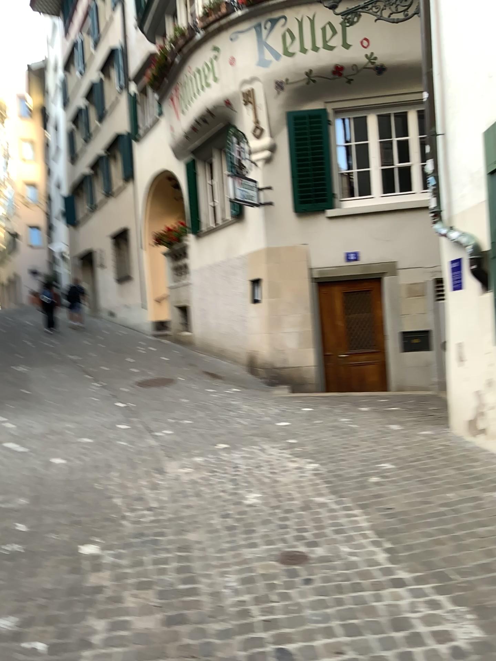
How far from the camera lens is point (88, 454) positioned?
15.8 ft

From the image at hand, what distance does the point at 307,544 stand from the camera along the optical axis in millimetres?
2990

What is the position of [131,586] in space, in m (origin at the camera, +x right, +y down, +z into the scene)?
(-0.56, 1.27, 2.68)

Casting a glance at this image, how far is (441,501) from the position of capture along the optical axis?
3438mm

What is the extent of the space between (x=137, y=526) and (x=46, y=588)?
2.54ft

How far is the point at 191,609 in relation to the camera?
2469 mm

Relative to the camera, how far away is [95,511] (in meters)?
3.65

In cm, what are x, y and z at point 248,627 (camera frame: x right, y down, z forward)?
(0, 128, 233)

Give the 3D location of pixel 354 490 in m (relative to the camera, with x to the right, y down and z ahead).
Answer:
(0.73, 1.14, 3.77)

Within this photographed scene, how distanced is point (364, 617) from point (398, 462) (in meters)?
2.15

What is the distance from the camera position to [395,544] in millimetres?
2893

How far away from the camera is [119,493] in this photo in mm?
3971

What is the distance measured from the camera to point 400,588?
247cm

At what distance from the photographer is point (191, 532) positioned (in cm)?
327
